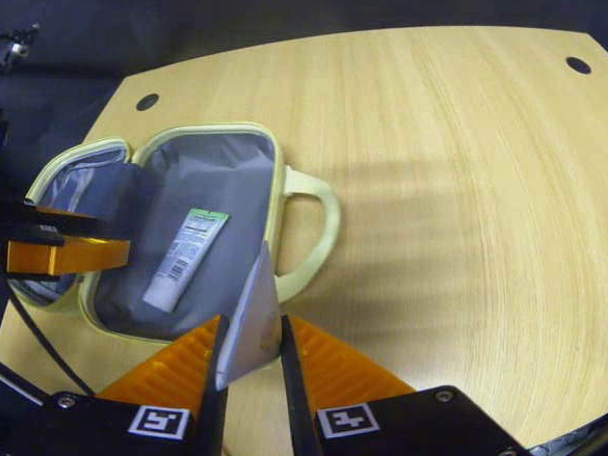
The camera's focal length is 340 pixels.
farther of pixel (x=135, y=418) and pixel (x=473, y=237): pixel (x=473, y=237)
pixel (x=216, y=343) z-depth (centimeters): 13
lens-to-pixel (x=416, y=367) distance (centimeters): 29
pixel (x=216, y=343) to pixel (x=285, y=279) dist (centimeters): 19
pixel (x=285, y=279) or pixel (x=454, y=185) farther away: pixel (x=454, y=185)
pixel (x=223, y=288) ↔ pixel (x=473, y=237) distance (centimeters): 28
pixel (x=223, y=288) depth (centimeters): 36
